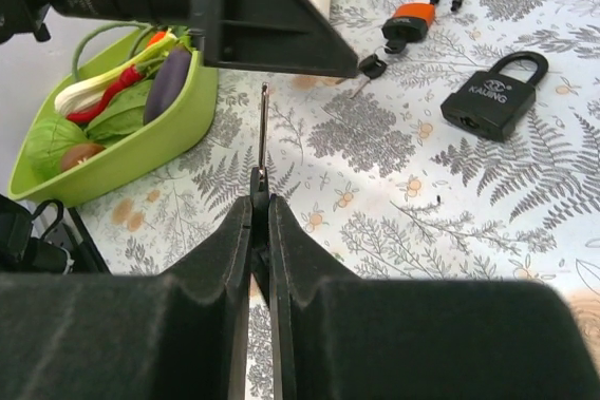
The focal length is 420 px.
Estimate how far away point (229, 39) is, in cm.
22.8
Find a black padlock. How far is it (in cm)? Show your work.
Position in the image: (491, 102)
Opposite edges: (465, 130), (540, 54)
Apparent span = √((540 - 465)² + (130 - 54)²) = 107 px
True span ≈ 9.0 cm
Distance = focal length · true span / apparent span = 420 · 9.0 / 107 = 35.3 cm
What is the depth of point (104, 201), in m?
0.600
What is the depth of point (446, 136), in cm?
36.5
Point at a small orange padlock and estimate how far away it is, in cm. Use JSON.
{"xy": [407, 26], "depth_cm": 43.7}
